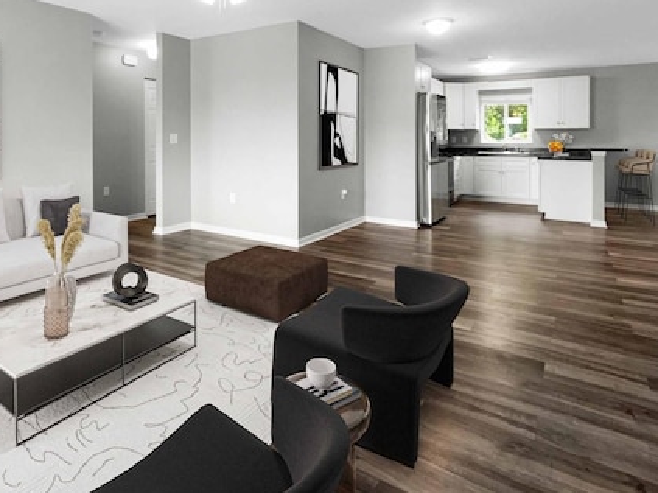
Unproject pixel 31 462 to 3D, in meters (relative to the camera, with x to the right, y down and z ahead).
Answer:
(-1.20, 0.86, 1.81)

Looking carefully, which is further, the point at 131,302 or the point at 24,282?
the point at 24,282

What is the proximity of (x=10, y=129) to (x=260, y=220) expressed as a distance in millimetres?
2954

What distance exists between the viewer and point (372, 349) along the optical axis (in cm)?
194

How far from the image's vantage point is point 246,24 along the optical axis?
17.3ft

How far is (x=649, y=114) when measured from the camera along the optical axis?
8.78m

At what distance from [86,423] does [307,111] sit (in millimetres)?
4339

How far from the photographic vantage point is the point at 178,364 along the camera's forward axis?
2634 mm

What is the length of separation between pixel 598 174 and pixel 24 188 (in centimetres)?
751

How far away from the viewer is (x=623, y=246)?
5962mm

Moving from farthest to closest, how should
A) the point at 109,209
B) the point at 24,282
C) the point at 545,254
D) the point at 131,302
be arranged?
the point at 109,209 > the point at 545,254 > the point at 24,282 > the point at 131,302

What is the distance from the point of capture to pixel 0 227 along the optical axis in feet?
11.9

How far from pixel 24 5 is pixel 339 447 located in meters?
4.91

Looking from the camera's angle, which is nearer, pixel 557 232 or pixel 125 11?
pixel 125 11

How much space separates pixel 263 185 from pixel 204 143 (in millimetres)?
1177

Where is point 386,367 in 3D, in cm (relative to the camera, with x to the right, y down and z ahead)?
(22, 48, 195)

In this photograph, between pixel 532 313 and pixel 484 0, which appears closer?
pixel 532 313

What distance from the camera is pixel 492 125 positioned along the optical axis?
33.8 feet

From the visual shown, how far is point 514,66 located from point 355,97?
382 cm

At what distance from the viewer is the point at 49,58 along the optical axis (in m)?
4.16

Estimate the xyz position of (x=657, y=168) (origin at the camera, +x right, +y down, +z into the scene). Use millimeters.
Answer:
(5740, -1437, 8794)

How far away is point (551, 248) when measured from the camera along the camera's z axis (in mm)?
5814

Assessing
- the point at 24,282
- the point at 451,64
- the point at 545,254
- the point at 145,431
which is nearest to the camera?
the point at 145,431
